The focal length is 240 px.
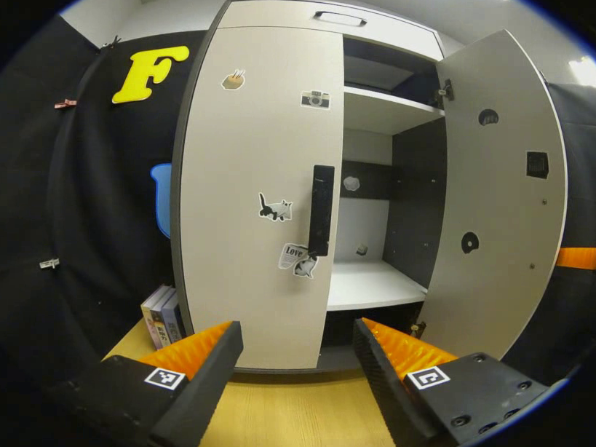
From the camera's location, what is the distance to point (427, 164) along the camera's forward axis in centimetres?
46.7

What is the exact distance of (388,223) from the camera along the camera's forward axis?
2.222 ft

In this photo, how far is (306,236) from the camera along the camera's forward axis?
0.366 m

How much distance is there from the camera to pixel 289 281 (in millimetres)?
380

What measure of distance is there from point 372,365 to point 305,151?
32.5cm

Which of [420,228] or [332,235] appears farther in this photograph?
[420,228]

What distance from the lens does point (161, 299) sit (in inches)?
19.60

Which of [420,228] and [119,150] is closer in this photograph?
[420,228]

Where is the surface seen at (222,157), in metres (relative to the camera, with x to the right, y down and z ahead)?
(-0.117, -0.115, 0.333)

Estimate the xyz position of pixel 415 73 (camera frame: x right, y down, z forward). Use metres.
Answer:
(0.304, -0.431, 0.418)

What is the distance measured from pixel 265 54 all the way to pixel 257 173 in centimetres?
25.5

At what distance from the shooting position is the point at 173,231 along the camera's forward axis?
343 mm

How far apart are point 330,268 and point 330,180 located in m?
0.166

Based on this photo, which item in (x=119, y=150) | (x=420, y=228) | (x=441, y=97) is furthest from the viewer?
(x=119, y=150)

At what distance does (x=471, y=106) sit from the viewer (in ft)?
0.918

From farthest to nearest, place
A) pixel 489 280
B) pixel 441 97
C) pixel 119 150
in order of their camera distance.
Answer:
pixel 119 150 > pixel 441 97 > pixel 489 280

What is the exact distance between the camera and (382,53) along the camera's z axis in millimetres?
365

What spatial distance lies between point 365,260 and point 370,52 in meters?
0.660

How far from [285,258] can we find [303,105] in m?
0.282

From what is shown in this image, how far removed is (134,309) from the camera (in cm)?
72.2

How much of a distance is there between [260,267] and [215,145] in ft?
0.762

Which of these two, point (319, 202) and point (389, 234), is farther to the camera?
point (389, 234)

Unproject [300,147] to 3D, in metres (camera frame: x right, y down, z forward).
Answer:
(0.003, -0.132, 0.340)
